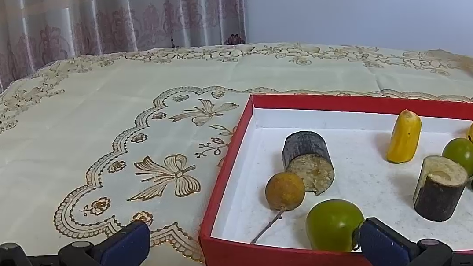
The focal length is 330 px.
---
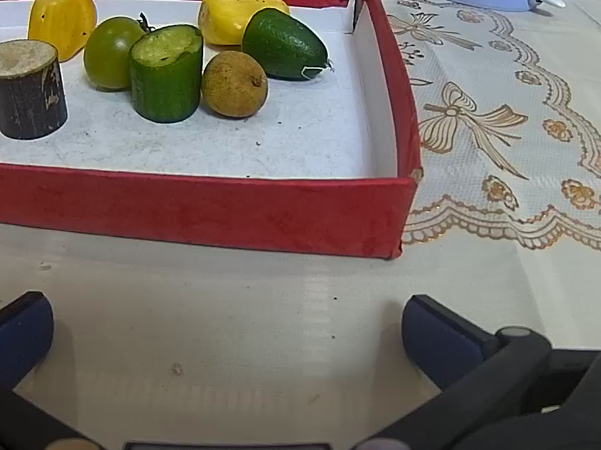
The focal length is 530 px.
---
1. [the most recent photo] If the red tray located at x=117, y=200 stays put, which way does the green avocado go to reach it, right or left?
Left.
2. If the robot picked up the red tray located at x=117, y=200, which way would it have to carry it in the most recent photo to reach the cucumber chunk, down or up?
Up.
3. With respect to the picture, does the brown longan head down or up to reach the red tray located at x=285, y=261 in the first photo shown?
Down.
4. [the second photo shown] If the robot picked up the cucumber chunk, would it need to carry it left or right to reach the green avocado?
Right.
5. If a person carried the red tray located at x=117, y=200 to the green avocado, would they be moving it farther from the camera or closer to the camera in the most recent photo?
Farther.
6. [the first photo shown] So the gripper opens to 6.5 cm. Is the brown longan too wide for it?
No.
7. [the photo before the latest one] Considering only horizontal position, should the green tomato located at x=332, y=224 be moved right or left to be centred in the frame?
Left.
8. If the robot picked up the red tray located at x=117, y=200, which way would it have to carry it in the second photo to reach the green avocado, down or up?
Up.
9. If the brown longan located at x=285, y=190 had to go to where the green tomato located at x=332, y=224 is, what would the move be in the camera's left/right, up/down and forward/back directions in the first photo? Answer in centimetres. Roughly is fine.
2 cm to the right, 1 cm down and 4 cm back.
